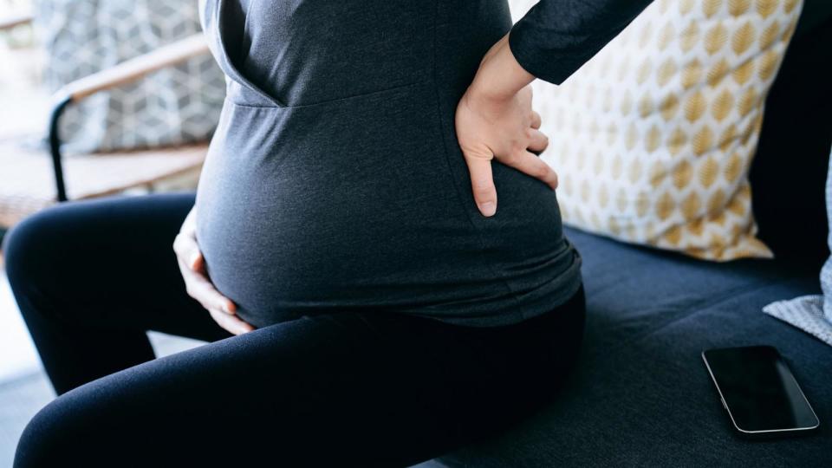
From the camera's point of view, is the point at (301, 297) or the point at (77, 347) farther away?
The point at (77, 347).
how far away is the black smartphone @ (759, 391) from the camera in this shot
Approx. 892 mm.
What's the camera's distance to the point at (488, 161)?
Approx. 820 mm.
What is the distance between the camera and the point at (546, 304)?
Approx. 879 mm.
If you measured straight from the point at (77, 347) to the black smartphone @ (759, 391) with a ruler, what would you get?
Approx. 674 mm.
